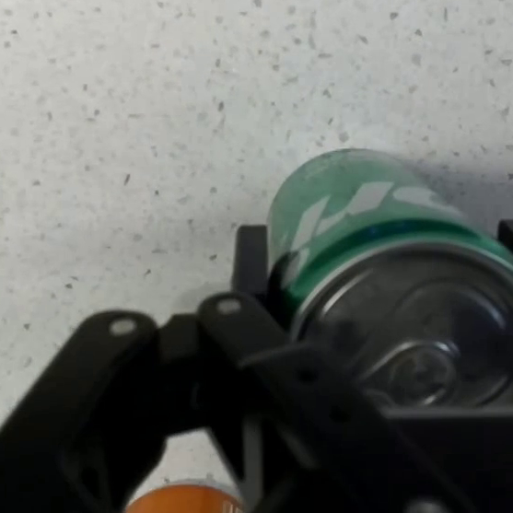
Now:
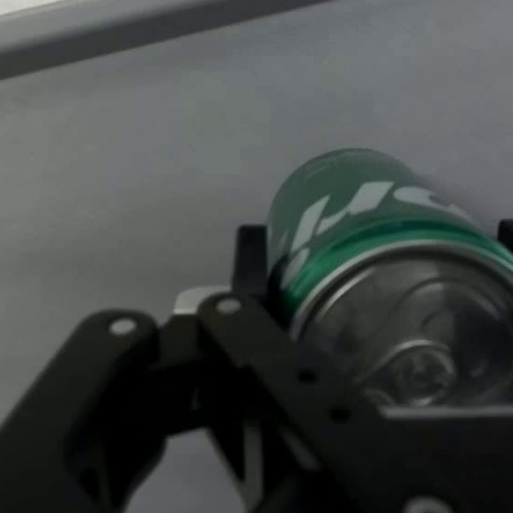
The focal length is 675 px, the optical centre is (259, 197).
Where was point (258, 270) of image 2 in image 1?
on the gripper
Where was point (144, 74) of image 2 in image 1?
out of view
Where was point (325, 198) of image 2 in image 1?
moved
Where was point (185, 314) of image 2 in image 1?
on the gripper
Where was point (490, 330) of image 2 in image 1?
moved
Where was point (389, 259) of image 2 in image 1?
moved
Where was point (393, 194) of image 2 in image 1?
moved
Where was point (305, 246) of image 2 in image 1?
moved
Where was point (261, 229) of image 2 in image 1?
on the gripper
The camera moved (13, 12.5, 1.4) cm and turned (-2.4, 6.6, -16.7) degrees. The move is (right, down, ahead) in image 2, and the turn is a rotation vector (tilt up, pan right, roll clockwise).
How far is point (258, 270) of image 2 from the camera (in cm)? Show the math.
In image 1: it moves with the camera, so can't triangulate
Depth ≈ 14.0 cm
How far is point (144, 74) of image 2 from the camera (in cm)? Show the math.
In image 1: out of view, so can't triangulate
Depth ≈ 24.5 cm
